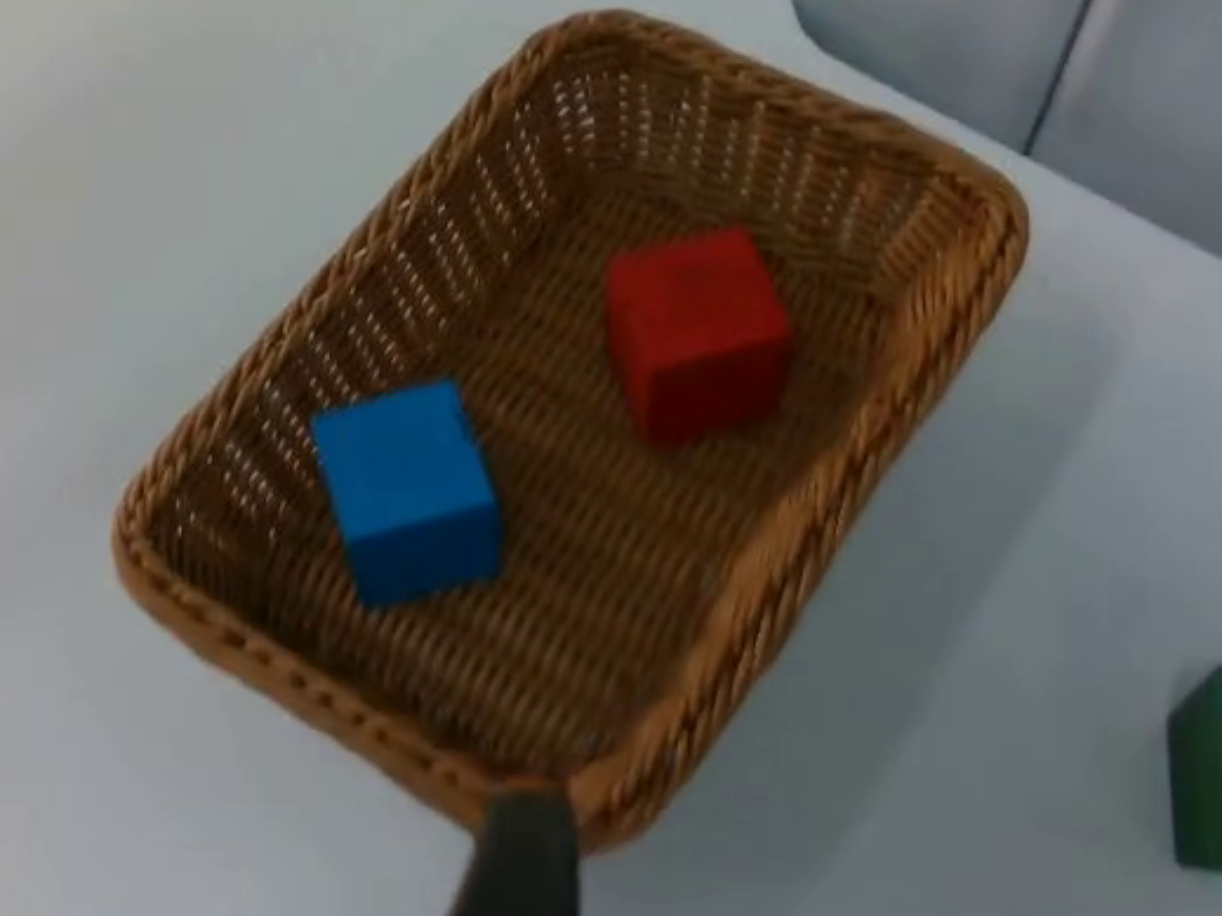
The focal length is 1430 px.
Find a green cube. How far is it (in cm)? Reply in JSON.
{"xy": [1199, 773], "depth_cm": 42.1}
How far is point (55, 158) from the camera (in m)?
0.601
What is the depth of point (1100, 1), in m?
0.532
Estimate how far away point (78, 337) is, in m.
0.556
